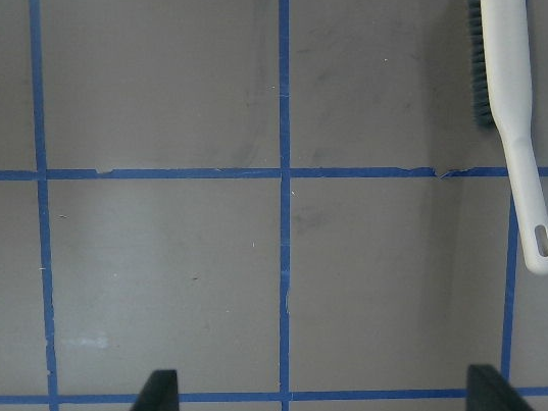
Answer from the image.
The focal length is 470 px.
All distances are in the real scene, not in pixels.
1. Point (x=362, y=366) to point (x=293, y=381), how far?
7.6 cm
2. the depth at point (x=33, y=72)?
46.6 cm
3. what is distance of point (x=293, y=381) to the camera
50.3 cm
4. depth from camera for point (x=334, y=47)
46.3 cm
5. From the camera's point of view, is point (x=181, y=131) more than 90 cm away?
No
6. How far away does point (x=312, y=61) sit from the point where this was shot?
46.5 cm
